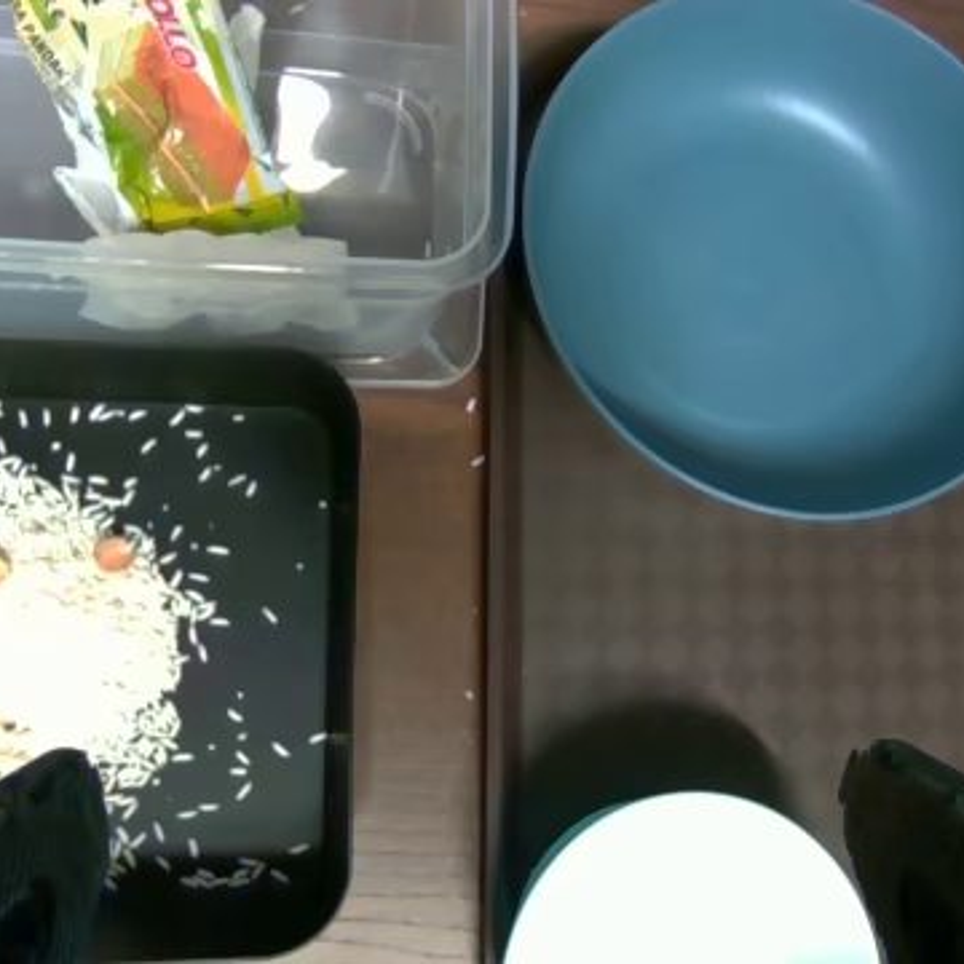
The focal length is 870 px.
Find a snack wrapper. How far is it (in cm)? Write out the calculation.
Pixel: (132, 57)
Endpoints: (69, 137), (246, 84)
Size in the image = √((246 - 69)² + (137 - 84)²) = 185 px
Actual size ≈ 5.6 cm
Distance from the camera = focal length × actual size / size in the image = 870 × 5.6 / 185 = 26.3 cm
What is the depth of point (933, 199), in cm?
34.5
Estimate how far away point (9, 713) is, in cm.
28.9
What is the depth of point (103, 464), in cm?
30.8
